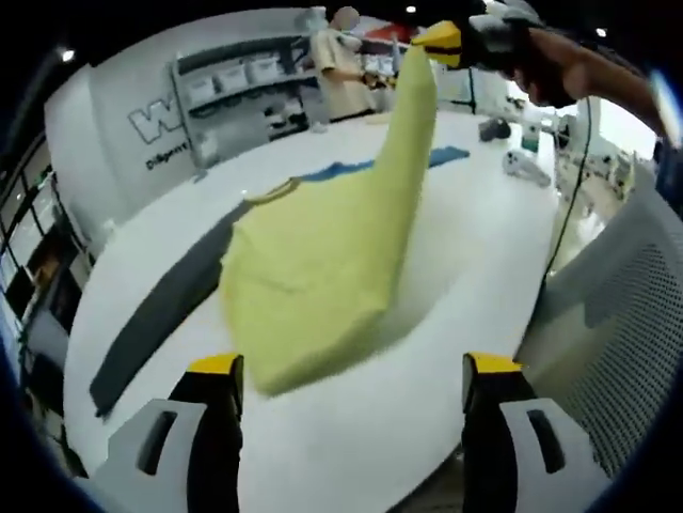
(1) What is the depth value of the spot at (324, 266)? I need it in cm.
Solution: 24.4
(2) Let me check the distance from the spot at (351, 333) to the spot at (461, 167). I need it in cm.
Solution: 44.8
(3) How far into the scene is the spot at (417, 277), counting from the camera? I need it in cm.
Solution: 21.7
(4) The spot at (319, 363) to the spot at (324, 266), how far? I need it in cm.
Solution: 10.9
(5) Hey, which is nearer the camera, the spot at (461, 167) or the spot at (271, 343)?
Solution: spot at (271, 343)
